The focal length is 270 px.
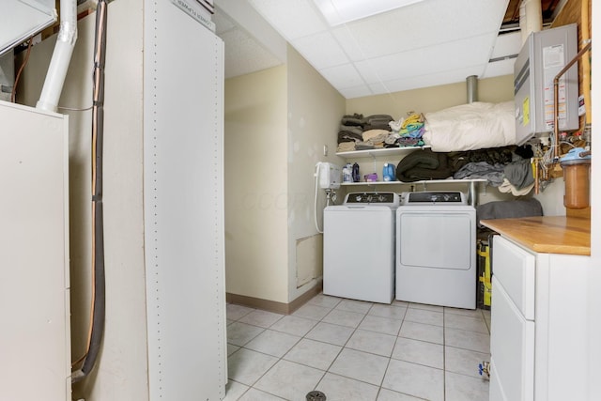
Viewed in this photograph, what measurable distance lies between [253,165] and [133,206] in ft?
5.49

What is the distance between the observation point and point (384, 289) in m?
2.84

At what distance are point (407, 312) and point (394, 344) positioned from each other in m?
0.67

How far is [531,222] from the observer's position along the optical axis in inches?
56.9

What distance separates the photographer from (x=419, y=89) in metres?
3.60

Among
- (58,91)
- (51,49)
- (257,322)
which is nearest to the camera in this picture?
(58,91)

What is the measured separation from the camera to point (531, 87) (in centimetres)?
180

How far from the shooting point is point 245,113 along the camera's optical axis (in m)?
2.79

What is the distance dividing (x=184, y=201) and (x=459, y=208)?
2555mm

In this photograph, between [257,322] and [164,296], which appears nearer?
[164,296]

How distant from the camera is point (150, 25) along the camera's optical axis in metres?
1.14

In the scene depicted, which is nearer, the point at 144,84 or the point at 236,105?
the point at 144,84

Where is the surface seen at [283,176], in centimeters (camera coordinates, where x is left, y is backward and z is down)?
(17, -262, -24)

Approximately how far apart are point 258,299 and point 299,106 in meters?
2.02

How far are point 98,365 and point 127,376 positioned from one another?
0.25m

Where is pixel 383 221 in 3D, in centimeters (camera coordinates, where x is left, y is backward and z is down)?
(-88, -285, 22)

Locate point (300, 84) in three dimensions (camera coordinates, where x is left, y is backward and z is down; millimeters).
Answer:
(5, -2801, -1212)

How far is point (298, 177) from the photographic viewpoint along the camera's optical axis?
2801 mm

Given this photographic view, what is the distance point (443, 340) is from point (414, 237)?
1035 mm

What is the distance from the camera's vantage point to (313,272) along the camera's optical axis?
3117 mm

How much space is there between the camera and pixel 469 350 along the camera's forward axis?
6.42ft

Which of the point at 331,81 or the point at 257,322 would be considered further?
the point at 331,81

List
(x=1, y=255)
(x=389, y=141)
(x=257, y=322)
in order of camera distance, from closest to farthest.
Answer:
(x=1, y=255) → (x=257, y=322) → (x=389, y=141)
